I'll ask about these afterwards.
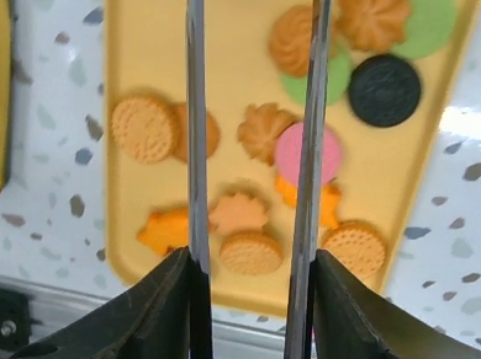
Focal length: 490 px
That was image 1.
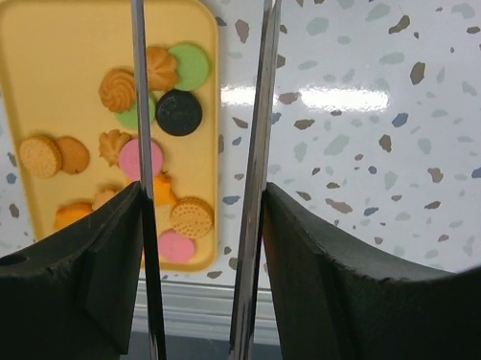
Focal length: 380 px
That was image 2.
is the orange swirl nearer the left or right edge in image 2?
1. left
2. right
1

